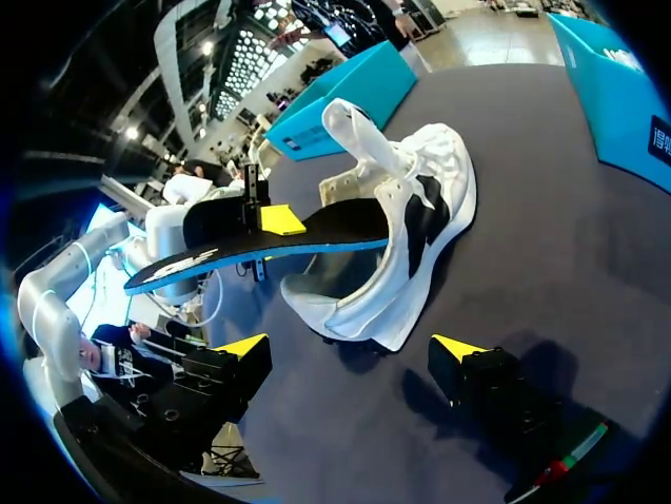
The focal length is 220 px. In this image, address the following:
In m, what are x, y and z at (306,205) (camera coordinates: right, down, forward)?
(-0.066, -0.104, 0.482)

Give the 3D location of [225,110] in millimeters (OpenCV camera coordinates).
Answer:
(-3682, -4649, 5549)

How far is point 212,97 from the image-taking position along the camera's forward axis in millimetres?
5073

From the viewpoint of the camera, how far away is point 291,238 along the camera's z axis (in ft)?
0.512

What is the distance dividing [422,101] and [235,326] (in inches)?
26.42

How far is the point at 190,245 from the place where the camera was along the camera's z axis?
213 millimetres

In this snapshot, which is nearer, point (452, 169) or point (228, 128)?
point (452, 169)

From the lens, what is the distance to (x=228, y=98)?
5.309 m

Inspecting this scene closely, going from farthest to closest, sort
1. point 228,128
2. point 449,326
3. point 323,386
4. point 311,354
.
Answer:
point 228,128 > point 311,354 > point 323,386 > point 449,326

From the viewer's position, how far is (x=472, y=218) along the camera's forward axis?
20.6cm

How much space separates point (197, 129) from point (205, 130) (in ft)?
1.107

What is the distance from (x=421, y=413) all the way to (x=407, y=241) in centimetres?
16.1

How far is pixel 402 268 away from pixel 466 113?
0.316 meters

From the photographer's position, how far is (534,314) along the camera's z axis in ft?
0.411

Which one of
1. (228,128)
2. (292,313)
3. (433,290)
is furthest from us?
(228,128)

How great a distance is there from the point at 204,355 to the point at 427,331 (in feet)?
0.623

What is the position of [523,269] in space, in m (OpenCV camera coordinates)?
(0.170, 0.015, 0.148)

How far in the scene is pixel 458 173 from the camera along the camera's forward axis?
0.641 ft

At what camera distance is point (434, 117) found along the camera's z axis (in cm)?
32.3

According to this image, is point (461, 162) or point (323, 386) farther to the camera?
point (323, 386)

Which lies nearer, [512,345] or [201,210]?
[512,345]

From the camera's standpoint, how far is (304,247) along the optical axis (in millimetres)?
143

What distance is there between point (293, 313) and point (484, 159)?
36.2cm
